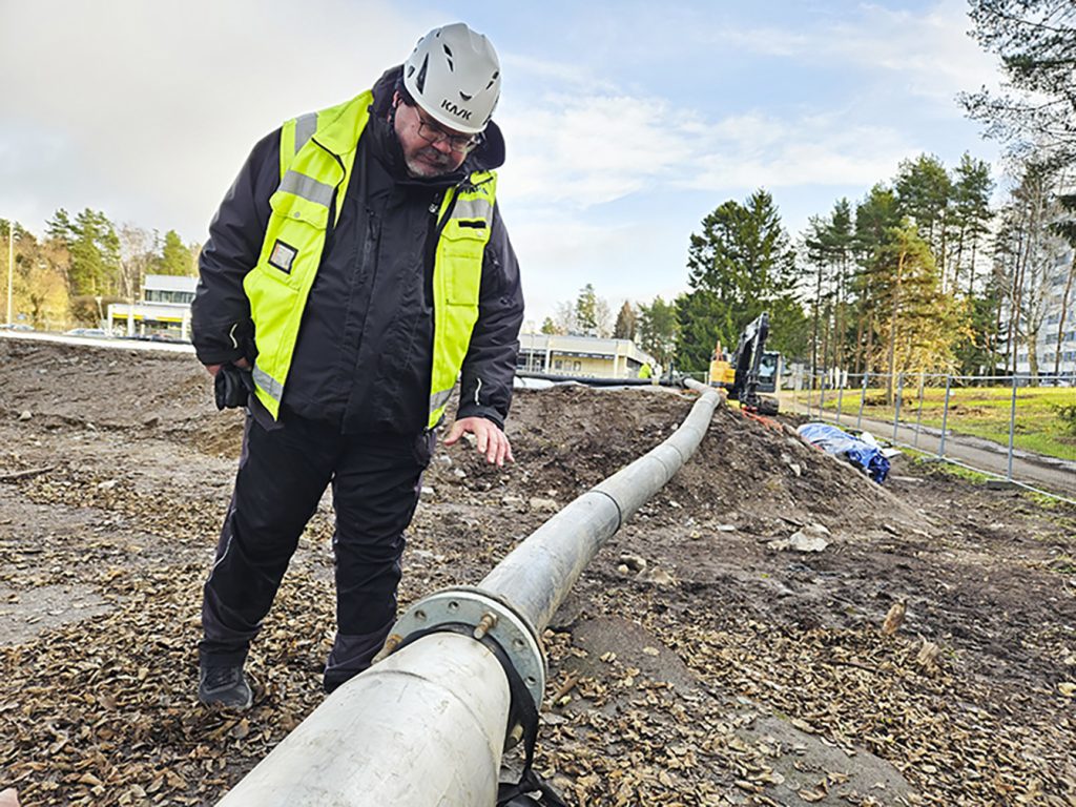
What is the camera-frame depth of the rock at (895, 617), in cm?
380.7
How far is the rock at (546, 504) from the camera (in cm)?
668.6
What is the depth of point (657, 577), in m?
4.43
